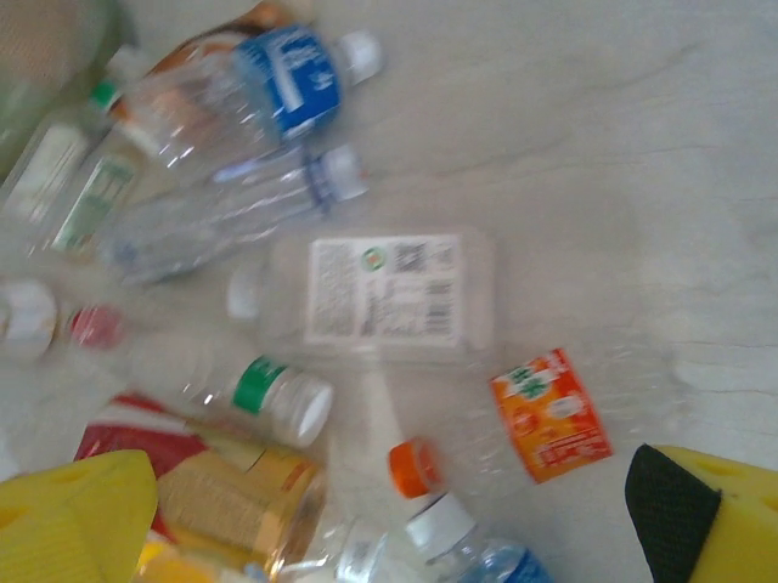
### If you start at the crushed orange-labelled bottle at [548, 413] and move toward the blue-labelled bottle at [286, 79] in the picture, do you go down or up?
up

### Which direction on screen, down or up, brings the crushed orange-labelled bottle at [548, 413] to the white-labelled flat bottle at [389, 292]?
up

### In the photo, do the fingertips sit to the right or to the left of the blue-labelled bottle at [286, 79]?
right

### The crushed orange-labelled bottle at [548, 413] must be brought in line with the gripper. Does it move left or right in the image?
left

